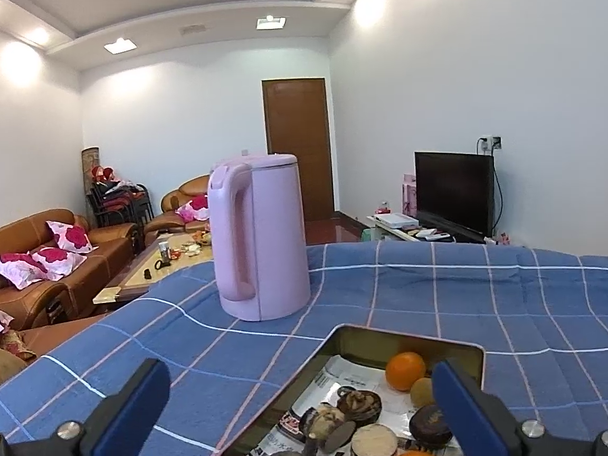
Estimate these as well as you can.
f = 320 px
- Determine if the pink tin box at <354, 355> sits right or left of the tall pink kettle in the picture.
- right
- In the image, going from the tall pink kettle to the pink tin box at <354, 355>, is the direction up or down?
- down
